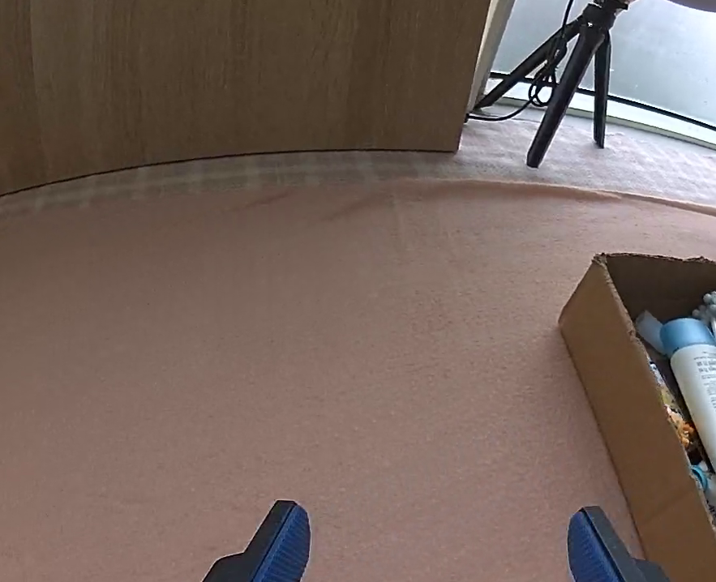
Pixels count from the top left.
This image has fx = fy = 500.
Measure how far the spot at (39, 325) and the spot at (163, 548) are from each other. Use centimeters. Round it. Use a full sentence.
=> The 3D distance between the spot at (39, 325) and the spot at (163, 548) comes to 17 centimeters.
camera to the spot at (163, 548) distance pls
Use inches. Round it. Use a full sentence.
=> The spot at (163, 548) has a depth from the camera of 8 inches.
